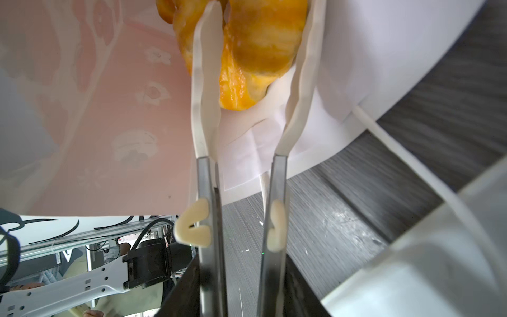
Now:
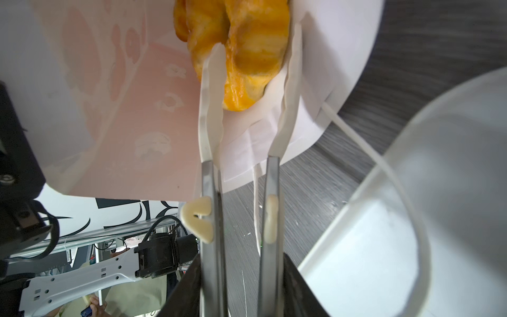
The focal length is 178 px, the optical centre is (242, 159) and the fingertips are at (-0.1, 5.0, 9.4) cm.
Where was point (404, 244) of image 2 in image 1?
out of view
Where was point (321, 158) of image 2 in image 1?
[342, 178]
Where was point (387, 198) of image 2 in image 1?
[451, 250]
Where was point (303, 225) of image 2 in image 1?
[314, 255]
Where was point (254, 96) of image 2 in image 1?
[256, 96]
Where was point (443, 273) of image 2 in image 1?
out of view
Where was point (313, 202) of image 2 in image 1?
[329, 231]
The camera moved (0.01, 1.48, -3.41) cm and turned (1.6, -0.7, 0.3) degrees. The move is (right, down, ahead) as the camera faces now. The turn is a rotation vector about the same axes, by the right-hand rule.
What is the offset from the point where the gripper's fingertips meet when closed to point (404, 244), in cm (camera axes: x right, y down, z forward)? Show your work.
In image 1: out of view, so can't triangulate
Depth by eye: about 9.9 cm
Right of the camera: about 9.1 cm
Down from the camera: about 4.4 cm
Offset = (right, down, depth) - fingertips = (9.1, 4.4, 9.9) - (-0.1, 5.0, 9.4) = (9.2, -0.6, 0.5) cm
Between the fingers? no
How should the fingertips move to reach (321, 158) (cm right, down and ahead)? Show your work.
In image 1: (342, 178)
Lens distortion: small
Without the rotation = (342, 178) rotated by (-1.6, 0.7, -0.3) degrees = (345, 183)
Shift in y = 183 - 158 = 25 px
Pixels from centre = 183 - 159 = 24 px
Depth = (focal length * move down - pixels from centre * move ahead) / shift = (178 * 1.48 - 24 * (-3.41)) / 25 = (263.44 - (-81.84)) / 25 = 345.28 / 25 = 13.8 cm
Right of the camera = (x - centre x) * depth / focal length = (321 - 242) * 13.8 / 178 = 6.1 cm
Down from the camera = (y - centre y) * depth / focal length = (158 - 159) * 13.8 / 178 = -0.1 cm
Offset = (right, down, depth) - fingertips = (6.1, -0.1, 13.8) - (-0.1, 5.0, 9.4) = (6.2, -5.1, 4.4) cm
Between the fingers? no
